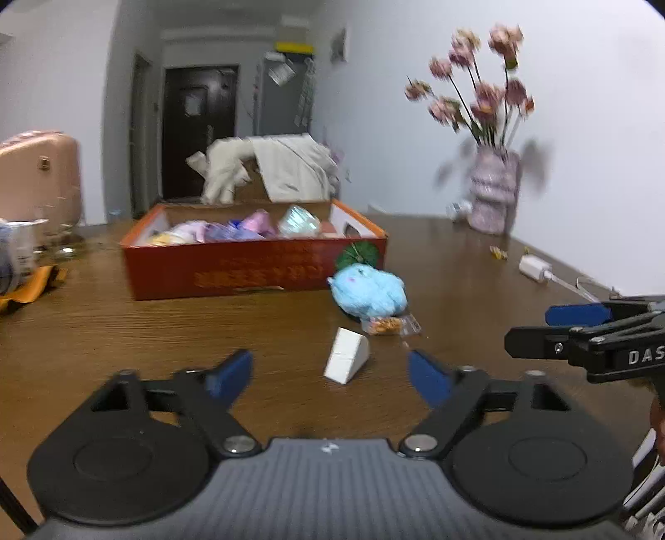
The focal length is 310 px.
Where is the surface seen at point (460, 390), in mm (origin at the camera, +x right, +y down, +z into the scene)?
(40, 35, 85)

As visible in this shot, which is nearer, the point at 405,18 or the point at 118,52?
the point at 405,18

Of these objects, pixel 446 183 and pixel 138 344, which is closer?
pixel 138 344

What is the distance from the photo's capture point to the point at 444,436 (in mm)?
60

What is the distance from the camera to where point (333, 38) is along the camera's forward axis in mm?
2059

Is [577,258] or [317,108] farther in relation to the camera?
[317,108]

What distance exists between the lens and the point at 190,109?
3.824m

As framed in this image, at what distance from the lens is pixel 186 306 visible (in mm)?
331

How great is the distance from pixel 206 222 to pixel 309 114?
2.824m

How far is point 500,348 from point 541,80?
782 mm

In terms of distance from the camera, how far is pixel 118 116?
2247mm

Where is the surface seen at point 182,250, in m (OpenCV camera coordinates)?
(-0.166, -0.030, 0.318)

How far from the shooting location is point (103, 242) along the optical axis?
502 mm

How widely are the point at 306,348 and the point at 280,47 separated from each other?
11.217ft

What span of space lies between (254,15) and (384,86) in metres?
3.091

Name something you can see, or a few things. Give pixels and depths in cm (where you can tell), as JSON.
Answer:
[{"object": "white wedge-shaped sponge", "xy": [346, 362], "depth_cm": 24.9}, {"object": "orange cardboard box", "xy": [249, 265], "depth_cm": 35.4}, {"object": "small clear snack packet", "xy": [389, 324]}, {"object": "light blue plush toy", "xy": [368, 290], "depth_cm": 33.8}]

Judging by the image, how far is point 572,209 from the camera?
0.583 m

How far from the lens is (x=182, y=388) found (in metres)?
0.085
